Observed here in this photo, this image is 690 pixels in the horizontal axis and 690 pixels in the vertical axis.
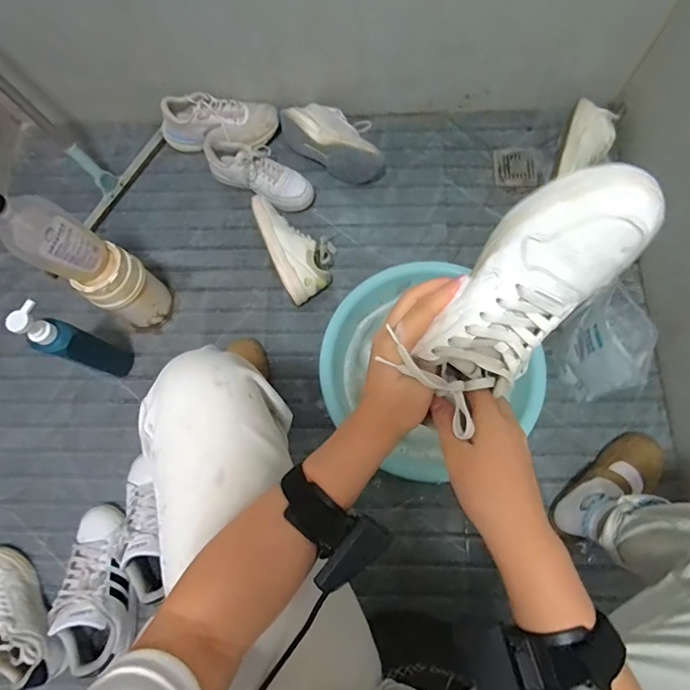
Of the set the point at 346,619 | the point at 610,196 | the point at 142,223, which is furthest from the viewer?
the point at 142,223

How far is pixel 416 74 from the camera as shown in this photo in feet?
2.893

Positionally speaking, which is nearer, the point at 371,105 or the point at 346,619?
the point at 346,619

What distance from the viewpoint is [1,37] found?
2.361ft

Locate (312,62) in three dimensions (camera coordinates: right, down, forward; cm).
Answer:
(-6.6, -57.9, 88.9)

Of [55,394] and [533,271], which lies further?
[55,394]

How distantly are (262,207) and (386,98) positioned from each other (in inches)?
14.99

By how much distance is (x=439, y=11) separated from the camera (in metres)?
0.787

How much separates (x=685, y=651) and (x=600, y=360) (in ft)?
1.308

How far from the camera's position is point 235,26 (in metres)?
0.818

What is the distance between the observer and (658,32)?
788 mm

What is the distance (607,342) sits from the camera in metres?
0.645

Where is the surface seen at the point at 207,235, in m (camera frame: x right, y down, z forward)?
(-0.289, -0.229, 0.907)

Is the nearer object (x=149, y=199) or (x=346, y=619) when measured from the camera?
(x=346, y=619)

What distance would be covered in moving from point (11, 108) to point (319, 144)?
65.8 cm

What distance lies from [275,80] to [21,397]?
2.679ft

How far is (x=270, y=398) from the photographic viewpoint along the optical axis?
45.8cm

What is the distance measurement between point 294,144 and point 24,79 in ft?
1.650

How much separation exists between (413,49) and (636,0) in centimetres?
38.4

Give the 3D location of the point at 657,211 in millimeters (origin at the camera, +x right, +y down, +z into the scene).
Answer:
(193, -83, 265)

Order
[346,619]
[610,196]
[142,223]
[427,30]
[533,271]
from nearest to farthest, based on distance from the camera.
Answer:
[610,196]
[533,271]
[346,619]
[427,30]
[142,223]

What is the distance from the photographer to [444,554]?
2.313 feet

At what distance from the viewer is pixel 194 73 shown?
87.2cm
